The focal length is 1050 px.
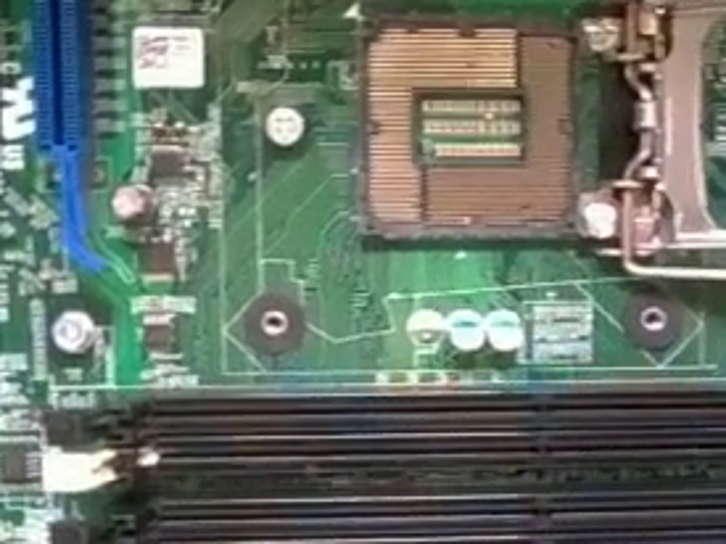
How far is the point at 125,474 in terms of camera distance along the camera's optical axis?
19.6 centimetres

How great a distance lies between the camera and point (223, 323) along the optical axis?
0.20 metres

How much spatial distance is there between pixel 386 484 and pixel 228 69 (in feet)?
0.28

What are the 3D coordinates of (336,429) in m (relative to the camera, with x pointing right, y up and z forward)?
(-0.005, -0.030, 0.201)

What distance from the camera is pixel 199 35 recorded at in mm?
202

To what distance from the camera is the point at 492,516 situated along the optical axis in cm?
20.1

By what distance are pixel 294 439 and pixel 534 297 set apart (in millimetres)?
54

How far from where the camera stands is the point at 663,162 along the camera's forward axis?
19.4 cm

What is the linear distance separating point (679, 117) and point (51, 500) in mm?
140

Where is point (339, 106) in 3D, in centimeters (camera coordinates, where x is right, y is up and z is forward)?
(-0.4, 3.1, 20.3)

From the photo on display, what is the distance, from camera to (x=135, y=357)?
0.21 m

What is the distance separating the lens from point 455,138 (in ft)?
0.66

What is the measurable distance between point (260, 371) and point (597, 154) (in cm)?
7.8

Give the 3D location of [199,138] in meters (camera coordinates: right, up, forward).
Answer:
(-0.031, 0.025, 0.204)

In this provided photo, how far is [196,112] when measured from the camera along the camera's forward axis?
203 mm

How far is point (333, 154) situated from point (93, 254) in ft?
0.16

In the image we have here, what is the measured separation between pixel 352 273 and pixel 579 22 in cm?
6.5

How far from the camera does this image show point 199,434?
0.657 ft
